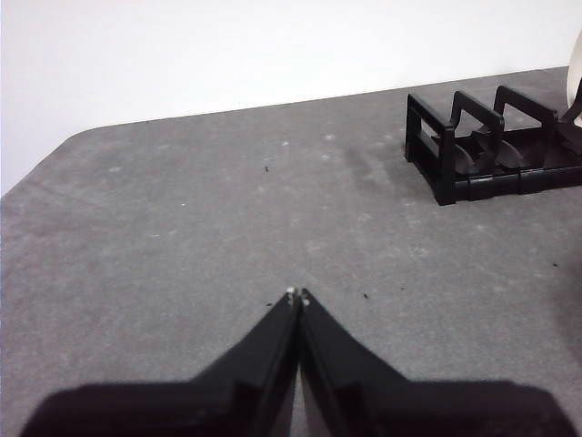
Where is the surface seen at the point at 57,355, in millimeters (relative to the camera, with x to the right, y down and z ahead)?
(-170, 97, 294)

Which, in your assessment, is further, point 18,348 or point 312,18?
point 312,18

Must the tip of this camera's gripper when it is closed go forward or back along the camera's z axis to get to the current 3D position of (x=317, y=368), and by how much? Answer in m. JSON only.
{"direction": "back", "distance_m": 0.044}

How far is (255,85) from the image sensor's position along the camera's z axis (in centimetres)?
74.0

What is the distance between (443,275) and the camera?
1.058ft

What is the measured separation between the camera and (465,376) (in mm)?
246

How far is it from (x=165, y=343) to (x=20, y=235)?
263mm

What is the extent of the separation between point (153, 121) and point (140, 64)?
9.7 centimetres

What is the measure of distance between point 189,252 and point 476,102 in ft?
1.044

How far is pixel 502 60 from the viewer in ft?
2.499

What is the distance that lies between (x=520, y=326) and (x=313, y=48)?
58.8cm

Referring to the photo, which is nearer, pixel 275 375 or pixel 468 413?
pixel 468 413

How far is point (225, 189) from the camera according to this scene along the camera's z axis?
1.590 ft

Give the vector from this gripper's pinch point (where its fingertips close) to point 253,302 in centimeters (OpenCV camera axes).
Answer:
(-3.4, 3.8, 18.6)

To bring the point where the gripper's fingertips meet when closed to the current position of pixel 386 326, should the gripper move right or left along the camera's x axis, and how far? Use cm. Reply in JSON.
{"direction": "right", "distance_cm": 6.1}

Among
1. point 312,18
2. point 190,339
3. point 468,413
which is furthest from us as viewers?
point 312,18

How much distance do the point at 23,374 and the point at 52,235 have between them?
19.1cm

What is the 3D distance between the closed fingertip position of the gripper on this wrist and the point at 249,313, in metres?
0.185

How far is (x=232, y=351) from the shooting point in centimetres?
9.0

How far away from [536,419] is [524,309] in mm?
266

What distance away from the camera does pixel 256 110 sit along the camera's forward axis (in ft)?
2.423

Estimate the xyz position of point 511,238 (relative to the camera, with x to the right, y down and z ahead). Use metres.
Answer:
(0.182, 0.016, 0.353)

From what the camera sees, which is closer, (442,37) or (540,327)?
(540,327)

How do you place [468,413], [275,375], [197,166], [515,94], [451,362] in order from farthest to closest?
1. [197,166]
2. [515,94]
3. [451,362]
4. [275,375]
5. [468,413]

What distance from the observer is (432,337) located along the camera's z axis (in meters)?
0.273

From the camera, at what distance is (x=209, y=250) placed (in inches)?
15.10

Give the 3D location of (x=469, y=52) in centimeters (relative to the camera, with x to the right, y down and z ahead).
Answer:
(31.0, -30.1, 74.8)
